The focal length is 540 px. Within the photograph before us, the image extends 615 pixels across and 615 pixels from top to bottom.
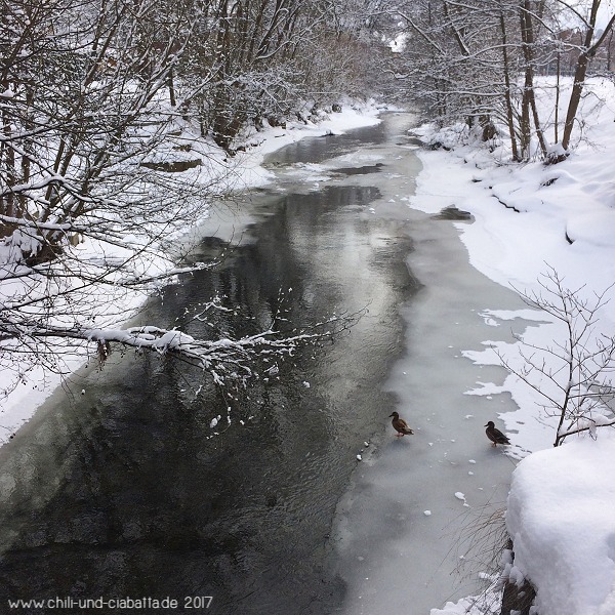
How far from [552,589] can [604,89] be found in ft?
127

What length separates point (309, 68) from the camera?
41.4 metres

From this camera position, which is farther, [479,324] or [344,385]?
[479,324]

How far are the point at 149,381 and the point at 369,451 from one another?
3638mm

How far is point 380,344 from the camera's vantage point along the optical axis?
9.37m

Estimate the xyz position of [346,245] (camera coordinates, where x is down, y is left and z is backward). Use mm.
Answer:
(-1718, -1093, -14914)

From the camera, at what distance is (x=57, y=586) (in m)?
4.89

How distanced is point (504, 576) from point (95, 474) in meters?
4.70

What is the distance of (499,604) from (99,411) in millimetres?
5699

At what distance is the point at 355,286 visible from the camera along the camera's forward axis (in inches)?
471

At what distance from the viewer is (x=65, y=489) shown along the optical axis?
6062 millimetres

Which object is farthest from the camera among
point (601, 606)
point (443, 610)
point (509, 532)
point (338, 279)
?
point (338, 279)

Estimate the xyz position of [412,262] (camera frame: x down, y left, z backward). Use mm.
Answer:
(-1109, -2613, -13391)

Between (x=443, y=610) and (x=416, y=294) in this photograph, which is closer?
(x=443, y=610)

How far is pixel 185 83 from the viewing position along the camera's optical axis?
9609mm

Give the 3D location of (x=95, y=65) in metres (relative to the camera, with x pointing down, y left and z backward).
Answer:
(-2.90, 2.53, -6.45)

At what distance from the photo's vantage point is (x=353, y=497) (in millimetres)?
6008

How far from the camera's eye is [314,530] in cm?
555

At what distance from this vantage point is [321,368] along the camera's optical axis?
341 inches

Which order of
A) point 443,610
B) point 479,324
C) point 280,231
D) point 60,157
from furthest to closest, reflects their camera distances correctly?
point 280,231, point 479,324, point 60,157, point 443,610

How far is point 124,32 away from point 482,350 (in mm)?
8204

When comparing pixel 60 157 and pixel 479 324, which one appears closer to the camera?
pixel 60 157

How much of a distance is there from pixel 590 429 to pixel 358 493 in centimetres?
294
